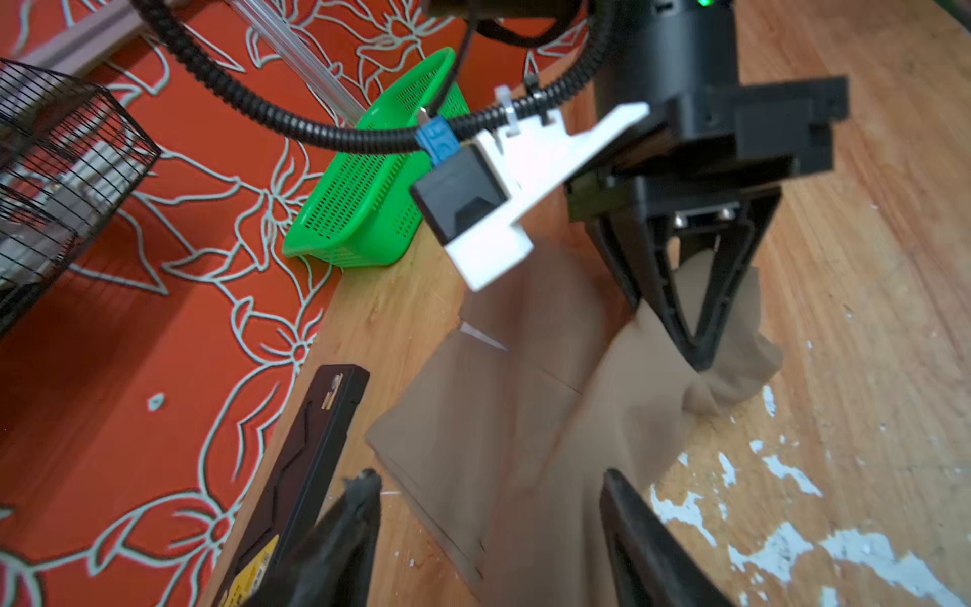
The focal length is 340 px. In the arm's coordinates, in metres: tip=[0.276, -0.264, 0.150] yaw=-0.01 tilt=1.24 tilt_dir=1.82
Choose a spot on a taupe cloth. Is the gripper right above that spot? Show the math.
Taupe cloth: at (497, 405)
Going straight down, the gripper lands at: (647, 534)
Offset right in the image ≈ -0.093 m
Offset up in the image ≈ 0.086 m
Image right, in the arm's axes = (cos(yaw), sin(yaw)) = (cos(-0.01), sin(-0.01)) = (1.000, -0.010)
Image up, in the arm's axes = (-sin(yaw), cos(yaw)) = (0.010, 1.000)
Move = offset right × image right + offset up × image up = -0.093 × (1.000, -0.010) + 0.086 × (0.010, 1.000) = (-0.092, 0.087) m
Target = tip + move = (0.276, -0.264) + (-0.092, 0.087) = (0.184, -0.177) m
Distance to move = √((-0.092)² + 0.087²) = 0.127 m
Lined up (within 0.02 m)? 0.127 ≥ 0.02, so no
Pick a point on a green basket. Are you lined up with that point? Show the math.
Green basket: at (355, 224)
Going straight down, the gripper lands at: (647, 534)
Offset right in the image ≈ -0.230 m
Offset up in the image ≈ 0.301 m
Image right, in the arm's axes = (cos(yaw), sin(yaw)) = (cos(-0.01), sin(-0.01)) = (1.000, -0.010)
Image up, in the arm's axes = (-sin(yaw), cos(yaw)) = (0.010, 1.000)
Move = offset right × image right + offset up × image up = -0.230 × (1.000, -0.010) + 0.301 × (0.010, 1.000) = (-0.227, 0.303) m
Target = tip + move = (0.276, -0.264) + (-0.227, 0.303) = (0.049, 0.039) m
Distance to move = √((-0.227)² + 0.303²) = 0.379 m
Lined up (within 0.02 m)? 0.379 ≥ 0.02, so no
